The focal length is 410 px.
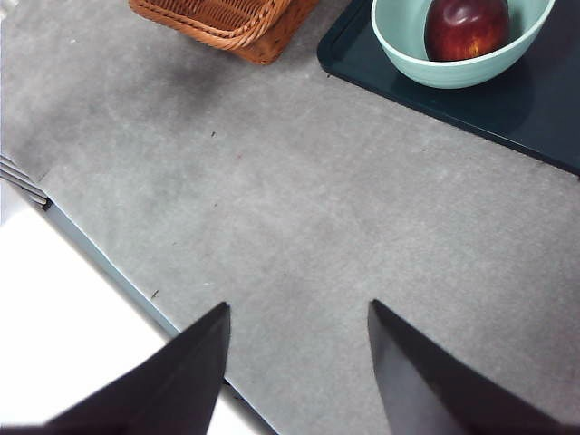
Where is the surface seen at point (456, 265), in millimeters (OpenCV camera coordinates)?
(107, 33, 276)

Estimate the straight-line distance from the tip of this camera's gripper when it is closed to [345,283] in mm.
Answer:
177

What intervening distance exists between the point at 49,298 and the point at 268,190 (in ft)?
0.756

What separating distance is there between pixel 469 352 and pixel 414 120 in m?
0.177

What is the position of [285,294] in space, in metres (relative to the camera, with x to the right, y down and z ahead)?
(-0.009, 0.059, 0.308)

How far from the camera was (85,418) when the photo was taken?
68mm

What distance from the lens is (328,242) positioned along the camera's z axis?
31.2cm

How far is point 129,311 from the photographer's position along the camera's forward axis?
348mm

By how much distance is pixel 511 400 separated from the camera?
7.2cm

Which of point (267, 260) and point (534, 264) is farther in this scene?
point (267, 260)

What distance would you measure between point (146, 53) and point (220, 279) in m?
0.303

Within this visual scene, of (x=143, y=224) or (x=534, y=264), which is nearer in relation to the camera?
(x=534, y=264)

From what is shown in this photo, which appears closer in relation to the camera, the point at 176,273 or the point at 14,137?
the point at 176,273

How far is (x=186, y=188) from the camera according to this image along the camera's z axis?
38.0cm

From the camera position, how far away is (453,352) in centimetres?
25.7

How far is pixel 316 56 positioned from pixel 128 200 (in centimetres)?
22.8

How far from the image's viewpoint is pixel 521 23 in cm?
30.0

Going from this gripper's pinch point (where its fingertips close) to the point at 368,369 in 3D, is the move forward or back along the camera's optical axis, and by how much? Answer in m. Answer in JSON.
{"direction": "forward", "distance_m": 0.146}

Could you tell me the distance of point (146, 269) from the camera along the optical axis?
0.360m

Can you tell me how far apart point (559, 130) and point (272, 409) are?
0.276 meters

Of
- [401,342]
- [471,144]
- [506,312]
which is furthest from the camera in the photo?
[471,144]

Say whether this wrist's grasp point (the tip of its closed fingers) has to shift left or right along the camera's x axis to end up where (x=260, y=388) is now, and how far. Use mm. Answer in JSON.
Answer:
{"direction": "left", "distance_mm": 27}

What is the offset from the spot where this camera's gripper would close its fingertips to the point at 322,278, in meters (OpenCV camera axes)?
(0.018, 0.017, 0.180)

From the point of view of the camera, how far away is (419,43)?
0.338m

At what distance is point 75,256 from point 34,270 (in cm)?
4.8

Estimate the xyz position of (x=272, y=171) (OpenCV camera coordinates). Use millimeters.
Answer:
(-22, -39, 354)

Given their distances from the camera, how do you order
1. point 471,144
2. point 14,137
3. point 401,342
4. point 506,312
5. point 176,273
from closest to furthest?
point 401,342 < point 506,312 < point 471,144 < point 176,273 < point 14,137
